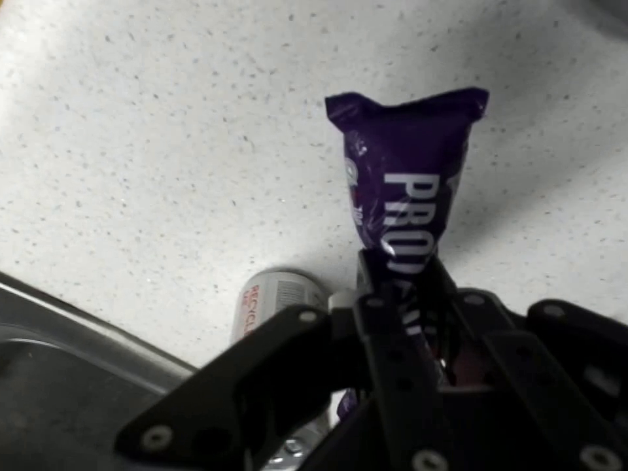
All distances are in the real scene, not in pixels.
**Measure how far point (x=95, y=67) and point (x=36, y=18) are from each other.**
29 mm

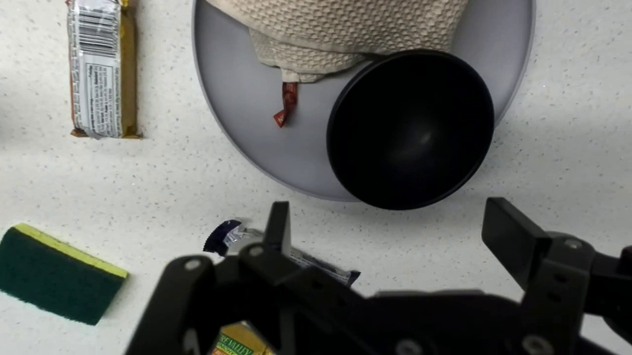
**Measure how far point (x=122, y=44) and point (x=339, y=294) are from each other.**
268 mm

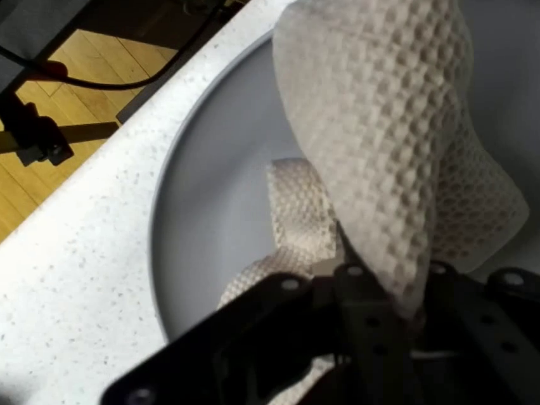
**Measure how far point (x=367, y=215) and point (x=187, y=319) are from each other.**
153 mm

